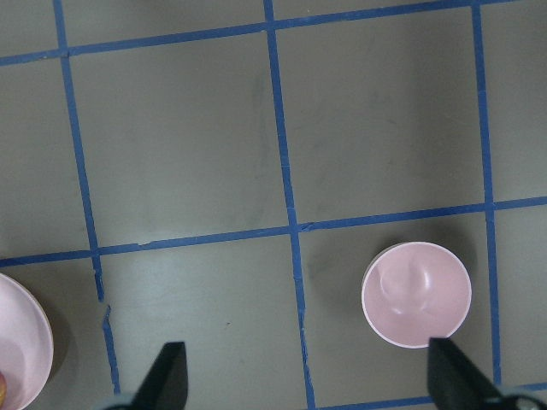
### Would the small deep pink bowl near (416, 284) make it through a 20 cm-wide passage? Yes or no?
Yes.

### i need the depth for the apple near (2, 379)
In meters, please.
0.485 m.

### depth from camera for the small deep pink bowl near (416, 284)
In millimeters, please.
477 mm.

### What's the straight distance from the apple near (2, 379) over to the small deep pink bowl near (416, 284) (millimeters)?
520 mm.

